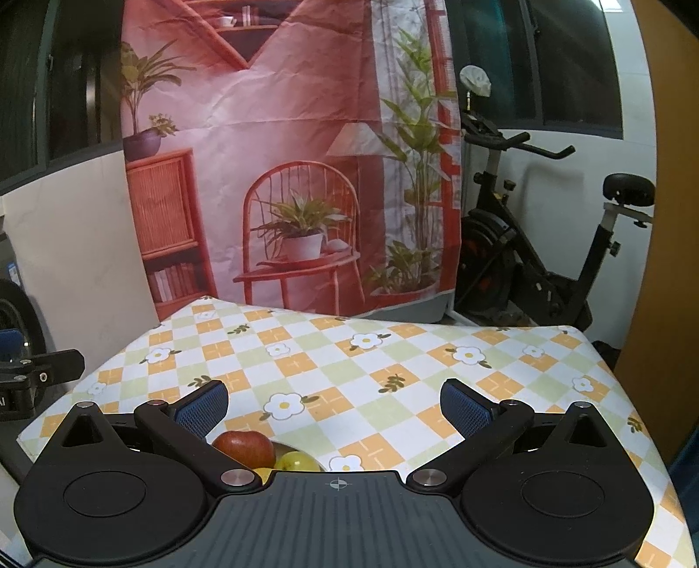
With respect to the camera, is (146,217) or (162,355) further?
(146,217)

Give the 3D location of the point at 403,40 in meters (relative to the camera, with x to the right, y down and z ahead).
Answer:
(0.260, -1.002, 0.915)

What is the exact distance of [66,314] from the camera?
3.399ft

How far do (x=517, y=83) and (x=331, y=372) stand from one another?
72.24 inches

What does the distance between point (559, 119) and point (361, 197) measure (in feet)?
3.624

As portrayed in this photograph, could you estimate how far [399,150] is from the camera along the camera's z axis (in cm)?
109.2

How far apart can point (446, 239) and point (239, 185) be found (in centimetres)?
86.7

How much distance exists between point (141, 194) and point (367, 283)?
0.856m

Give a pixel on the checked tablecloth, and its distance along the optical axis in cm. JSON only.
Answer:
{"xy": [393, 350], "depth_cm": 54.1}

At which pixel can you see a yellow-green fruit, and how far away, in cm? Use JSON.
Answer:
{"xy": [299, 461], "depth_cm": 28.3}

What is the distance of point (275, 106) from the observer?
0.864 metres

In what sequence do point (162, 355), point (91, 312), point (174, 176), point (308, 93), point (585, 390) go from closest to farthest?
point (585, 390)
point (162, 355)
point (174, 176)
point (308, 93)
point (91, 312)

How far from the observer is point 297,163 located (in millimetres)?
969

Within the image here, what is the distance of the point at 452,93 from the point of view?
1.075 meters

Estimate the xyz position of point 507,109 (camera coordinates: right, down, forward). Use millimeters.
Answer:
(974, -1100, 1405)

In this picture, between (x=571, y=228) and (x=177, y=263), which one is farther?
(x=571, y=228)

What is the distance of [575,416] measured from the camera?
0.070 m

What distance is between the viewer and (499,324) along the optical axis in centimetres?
141.2

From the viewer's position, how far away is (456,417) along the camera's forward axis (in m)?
0.114
